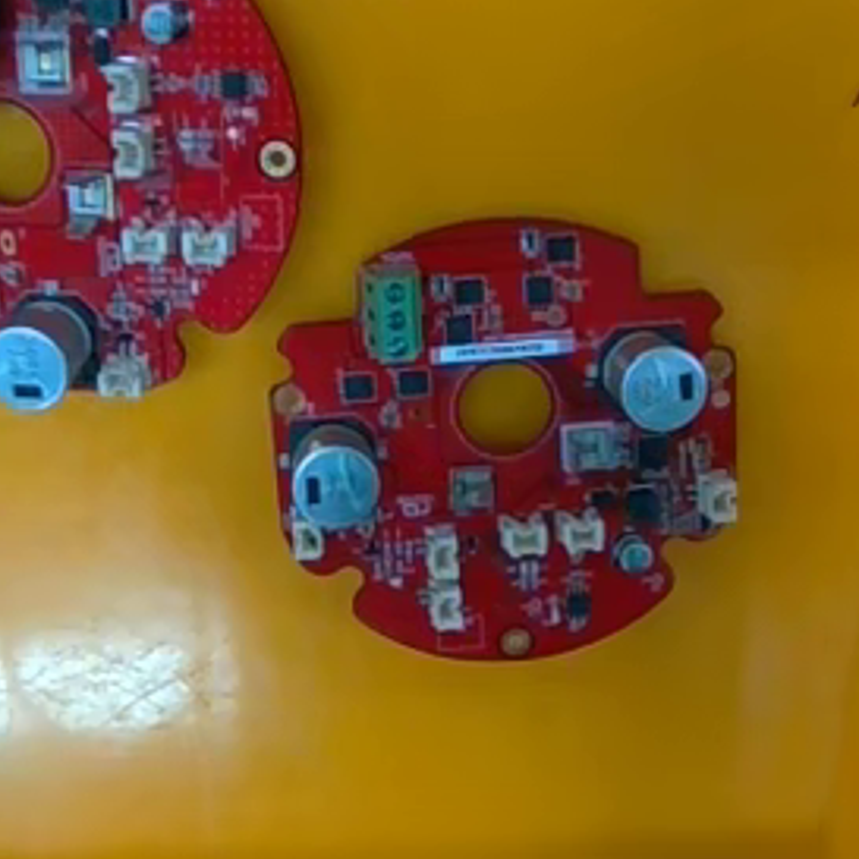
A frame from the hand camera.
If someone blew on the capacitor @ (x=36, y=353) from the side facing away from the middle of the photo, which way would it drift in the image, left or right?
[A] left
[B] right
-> B
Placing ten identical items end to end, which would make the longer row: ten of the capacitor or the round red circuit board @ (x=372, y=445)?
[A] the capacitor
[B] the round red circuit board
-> B
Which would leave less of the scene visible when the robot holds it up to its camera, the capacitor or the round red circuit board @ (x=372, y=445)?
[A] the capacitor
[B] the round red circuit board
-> B
